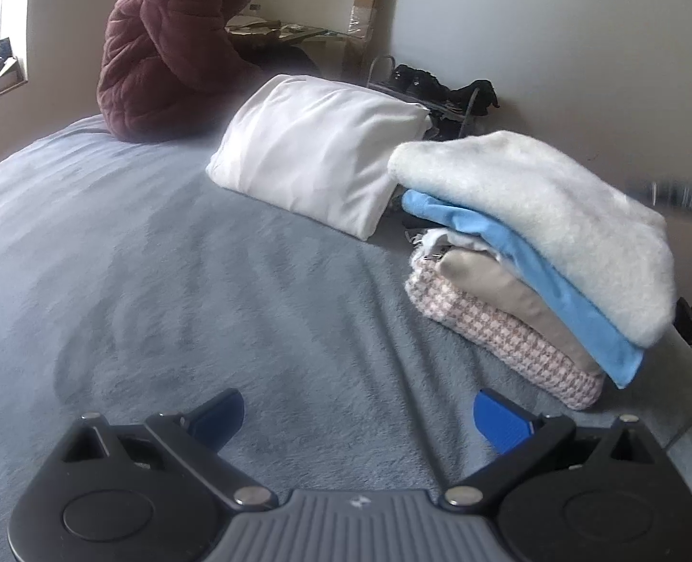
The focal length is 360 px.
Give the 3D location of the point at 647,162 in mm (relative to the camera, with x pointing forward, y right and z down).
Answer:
(1048, 1268, -546)

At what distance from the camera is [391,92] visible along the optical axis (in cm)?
135.1

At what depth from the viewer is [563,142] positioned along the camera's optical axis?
1243 mm

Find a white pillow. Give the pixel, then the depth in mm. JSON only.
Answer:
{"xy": [318, 144], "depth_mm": 455}

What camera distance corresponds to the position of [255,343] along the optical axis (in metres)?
0.319

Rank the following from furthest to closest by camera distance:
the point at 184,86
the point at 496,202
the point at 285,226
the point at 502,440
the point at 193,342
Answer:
1. the point at 184,86
2. the point at 285,226
3. the point at 193,342
4. the point at 496,202
5. the point at 502,440

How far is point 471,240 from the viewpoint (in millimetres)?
284

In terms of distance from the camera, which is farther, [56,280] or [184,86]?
[184,86]

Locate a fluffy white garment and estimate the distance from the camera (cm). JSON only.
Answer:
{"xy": [548, 211], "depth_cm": 22.4}

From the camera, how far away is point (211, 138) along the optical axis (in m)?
0.667

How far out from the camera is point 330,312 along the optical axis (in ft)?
1.170

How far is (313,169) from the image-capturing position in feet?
1.488

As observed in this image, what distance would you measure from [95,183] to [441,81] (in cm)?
145.2

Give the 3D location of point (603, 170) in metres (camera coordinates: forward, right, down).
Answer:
(1.194, 1.100, -0.508)

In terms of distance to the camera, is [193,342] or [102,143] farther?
[102,143]

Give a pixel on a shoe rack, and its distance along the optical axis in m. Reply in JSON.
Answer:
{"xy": [433, 96], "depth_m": 1.279}

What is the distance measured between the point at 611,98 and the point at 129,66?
1.650m

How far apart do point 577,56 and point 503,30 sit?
1.087 ft

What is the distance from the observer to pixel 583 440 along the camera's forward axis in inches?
2.93

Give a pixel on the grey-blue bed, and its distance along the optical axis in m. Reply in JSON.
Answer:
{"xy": [174, 287], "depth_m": 0.355}

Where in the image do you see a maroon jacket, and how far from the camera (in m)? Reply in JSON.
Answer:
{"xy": [164, 58], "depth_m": 0.569}
